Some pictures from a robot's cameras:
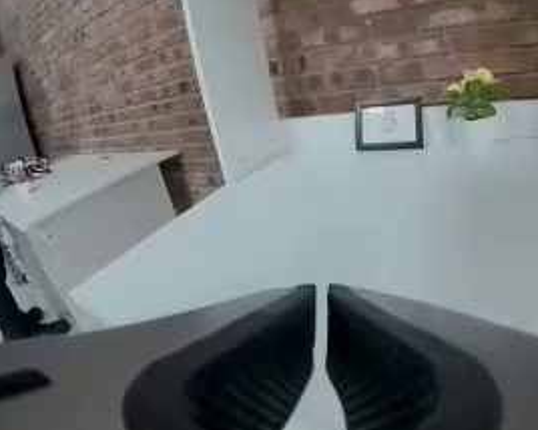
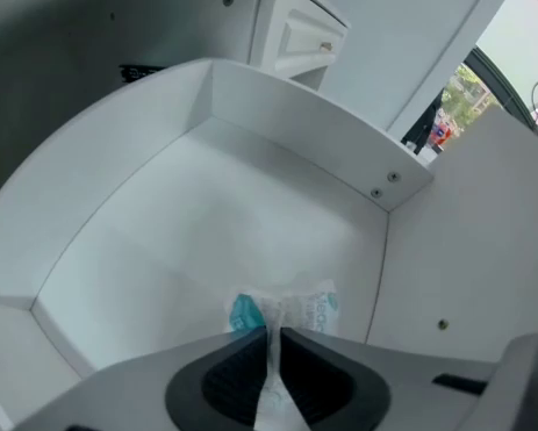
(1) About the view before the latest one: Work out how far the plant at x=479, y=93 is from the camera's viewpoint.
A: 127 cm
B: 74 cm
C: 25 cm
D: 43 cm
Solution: D: 43 cm
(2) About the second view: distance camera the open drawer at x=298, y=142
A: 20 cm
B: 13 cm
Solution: A: 20 cm
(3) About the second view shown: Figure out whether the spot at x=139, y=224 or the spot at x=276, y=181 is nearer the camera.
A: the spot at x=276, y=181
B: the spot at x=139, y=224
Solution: B: the spot at x=139, y=224
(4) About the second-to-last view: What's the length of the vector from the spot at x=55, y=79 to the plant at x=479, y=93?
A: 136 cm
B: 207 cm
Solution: B: 207 cm
